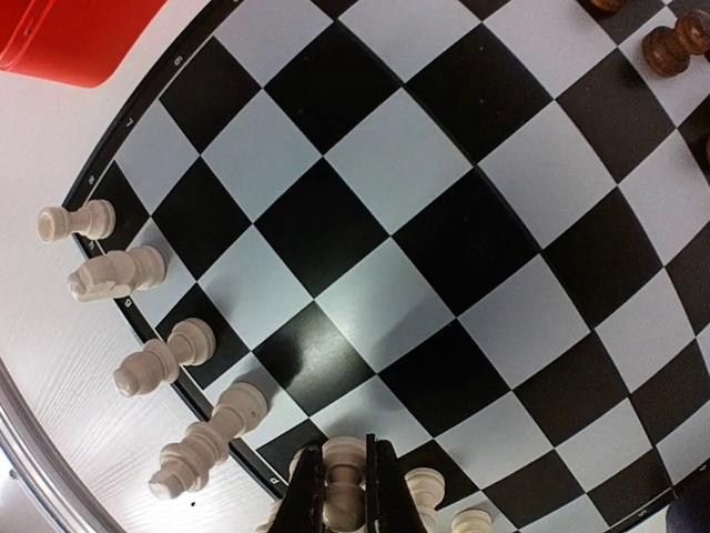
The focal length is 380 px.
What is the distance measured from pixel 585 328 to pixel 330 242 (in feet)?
0.278

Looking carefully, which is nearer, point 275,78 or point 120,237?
point 275,78

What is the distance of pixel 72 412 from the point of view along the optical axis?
0.192 m

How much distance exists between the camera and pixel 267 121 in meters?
0.114

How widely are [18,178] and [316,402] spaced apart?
0.222 meters

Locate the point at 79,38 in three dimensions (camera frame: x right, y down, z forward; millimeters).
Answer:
(-111, -94, 111)

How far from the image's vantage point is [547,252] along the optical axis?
4.00 inches

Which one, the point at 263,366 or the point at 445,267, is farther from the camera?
the point at 263,366

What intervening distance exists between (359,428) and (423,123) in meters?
0.101

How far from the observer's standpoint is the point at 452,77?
0.324ft

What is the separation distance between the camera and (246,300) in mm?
126

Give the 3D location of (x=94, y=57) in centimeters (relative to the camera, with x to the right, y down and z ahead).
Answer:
(-11.2, -9.3, 12.6)

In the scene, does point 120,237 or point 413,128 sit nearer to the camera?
point 413,128

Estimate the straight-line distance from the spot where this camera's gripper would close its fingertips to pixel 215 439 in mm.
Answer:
40

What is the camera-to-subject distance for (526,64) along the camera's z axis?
93 mm

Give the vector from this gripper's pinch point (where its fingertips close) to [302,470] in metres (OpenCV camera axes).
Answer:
(-0.009, -0.006, -0.016)

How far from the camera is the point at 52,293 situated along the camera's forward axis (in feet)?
0.576

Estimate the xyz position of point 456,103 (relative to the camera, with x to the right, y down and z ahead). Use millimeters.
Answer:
(32, -47, 100)

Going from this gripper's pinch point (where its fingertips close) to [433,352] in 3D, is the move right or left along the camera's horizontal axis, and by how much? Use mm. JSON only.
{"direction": "right", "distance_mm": 27}

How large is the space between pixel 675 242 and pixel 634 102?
0.150 feet

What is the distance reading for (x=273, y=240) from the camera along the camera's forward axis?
0.120 meters

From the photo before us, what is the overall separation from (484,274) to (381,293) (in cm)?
3.1

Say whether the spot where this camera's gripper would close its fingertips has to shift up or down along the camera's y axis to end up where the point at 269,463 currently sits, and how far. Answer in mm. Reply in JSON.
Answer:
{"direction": "down", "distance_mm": 27}

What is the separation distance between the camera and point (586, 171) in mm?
94

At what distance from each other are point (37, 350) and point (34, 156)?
125 mm
